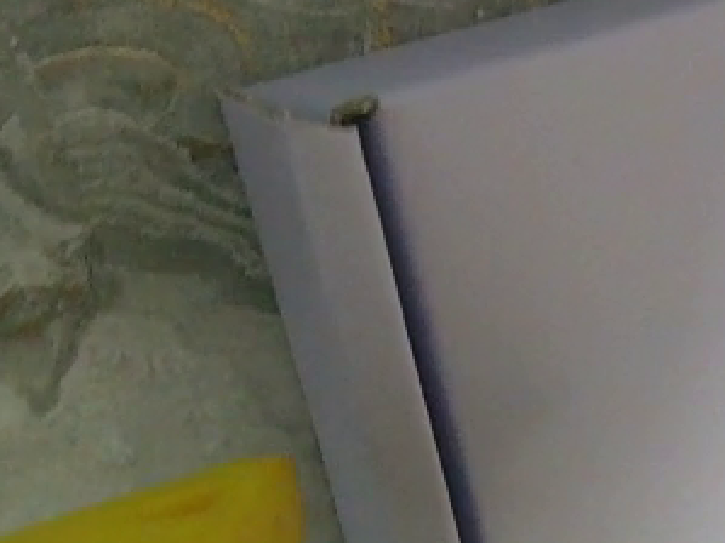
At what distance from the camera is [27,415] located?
12.7 cm

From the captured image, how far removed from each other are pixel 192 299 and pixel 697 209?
66mm

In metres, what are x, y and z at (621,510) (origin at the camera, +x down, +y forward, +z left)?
(0.028, 0.113, -0.031)

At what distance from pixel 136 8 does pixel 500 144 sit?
5.2 cm

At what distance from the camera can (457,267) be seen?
99mm

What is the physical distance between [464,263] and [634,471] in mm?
35

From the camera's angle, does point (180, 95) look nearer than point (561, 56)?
No

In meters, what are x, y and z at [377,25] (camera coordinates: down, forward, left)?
(-0.034, 0.131, -0.002)

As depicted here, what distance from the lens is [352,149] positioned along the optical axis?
9.1cm

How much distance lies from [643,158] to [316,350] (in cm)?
4.4

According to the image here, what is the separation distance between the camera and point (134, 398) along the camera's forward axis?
0.430 ft

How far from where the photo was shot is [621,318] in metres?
0.11

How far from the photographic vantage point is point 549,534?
110mm

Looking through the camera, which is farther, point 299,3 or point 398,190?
point 299,3

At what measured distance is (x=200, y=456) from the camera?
0.14m

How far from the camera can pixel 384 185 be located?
94 mm

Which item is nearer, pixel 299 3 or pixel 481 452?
pixel 481 452

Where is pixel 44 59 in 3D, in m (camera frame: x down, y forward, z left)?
(-0.026, 0.118, 0.038)

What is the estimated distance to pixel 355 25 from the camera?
13.0cm

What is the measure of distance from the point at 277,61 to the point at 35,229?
0.04 meters
